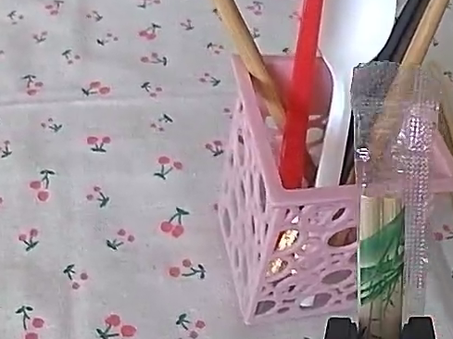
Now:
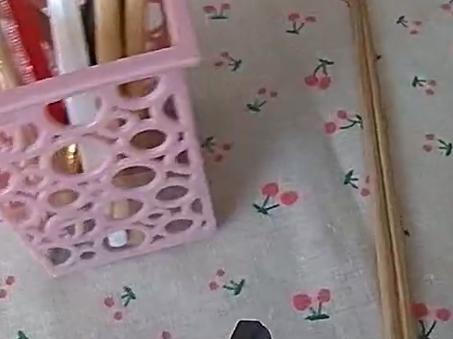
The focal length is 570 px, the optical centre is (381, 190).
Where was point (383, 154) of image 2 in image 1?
out of view
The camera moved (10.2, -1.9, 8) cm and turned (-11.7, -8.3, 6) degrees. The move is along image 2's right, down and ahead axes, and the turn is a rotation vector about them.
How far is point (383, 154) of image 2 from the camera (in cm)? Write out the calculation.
Same point in image 1: out of view, so can't triangulate
Estimated depth ≈ 23.1 cm
